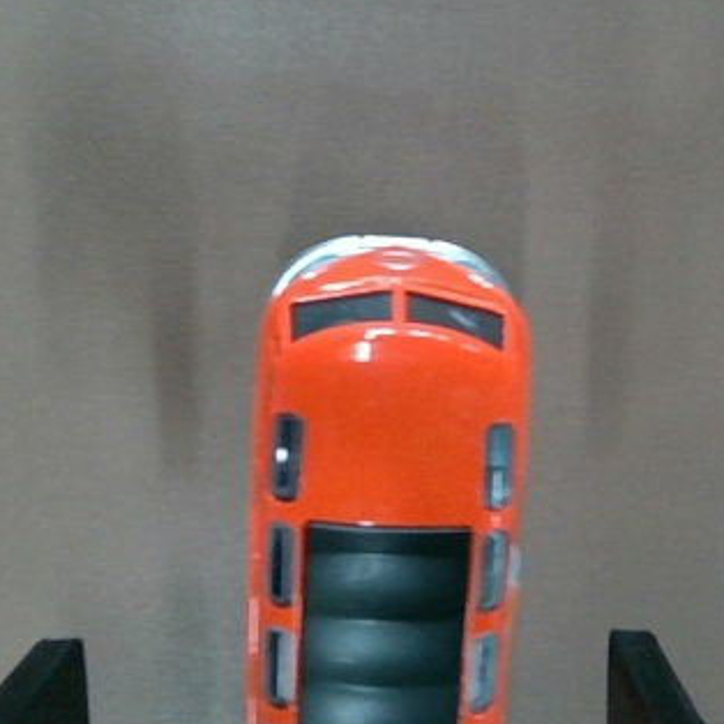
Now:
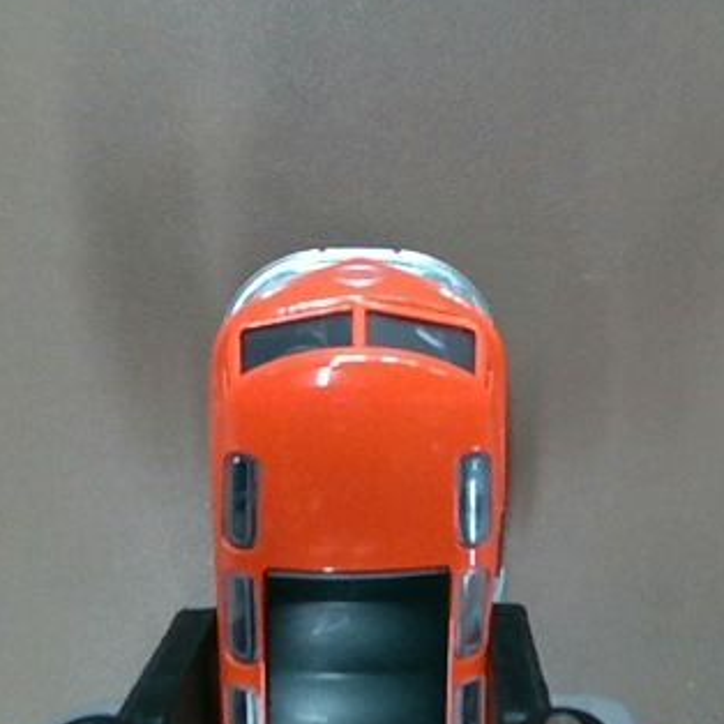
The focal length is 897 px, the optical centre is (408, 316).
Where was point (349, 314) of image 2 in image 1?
moved
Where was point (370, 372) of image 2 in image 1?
moved
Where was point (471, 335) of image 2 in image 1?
moved
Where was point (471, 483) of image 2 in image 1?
moved
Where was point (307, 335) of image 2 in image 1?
moved
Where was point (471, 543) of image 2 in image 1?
moved
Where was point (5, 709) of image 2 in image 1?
out of view
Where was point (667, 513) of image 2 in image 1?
out of view
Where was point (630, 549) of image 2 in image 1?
out of view
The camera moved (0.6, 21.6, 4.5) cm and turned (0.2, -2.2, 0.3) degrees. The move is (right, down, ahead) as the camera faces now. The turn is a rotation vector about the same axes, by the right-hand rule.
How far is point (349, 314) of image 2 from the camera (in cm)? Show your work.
Match in image 1: it moved, so can't triangulate
Estimated depth ≈ 13.6 cm
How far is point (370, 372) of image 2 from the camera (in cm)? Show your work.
Match in image 1: it moved, so can't triangulate
Estimated depth ≈ 13.4 cm
